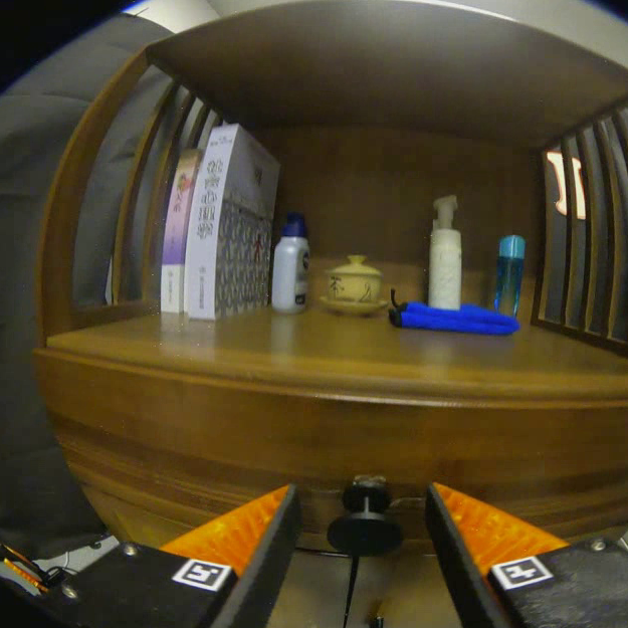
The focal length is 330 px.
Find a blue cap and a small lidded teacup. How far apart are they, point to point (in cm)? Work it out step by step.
Blue cap: pixel (295, 227), depth ≈ 36.2 cm
Small lidded teacup: pixel (355, 284), depth ≈ 38.3 cm
Difference in the image plane ≈ 10.6 cm
Depth difference = 38.3 - 36.2 = 2.1 cm
Total distance = √(difference in the image plane² + depth difference²) = √(10.6² + 2.1²) = 10.8 cm
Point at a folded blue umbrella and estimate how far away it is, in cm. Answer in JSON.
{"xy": [454, 320], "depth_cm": 34.7}
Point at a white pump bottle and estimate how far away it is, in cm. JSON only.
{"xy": [444, 254], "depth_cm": 40.7}
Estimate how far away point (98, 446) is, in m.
0.178
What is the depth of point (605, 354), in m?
0.278
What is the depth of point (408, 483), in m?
0.172
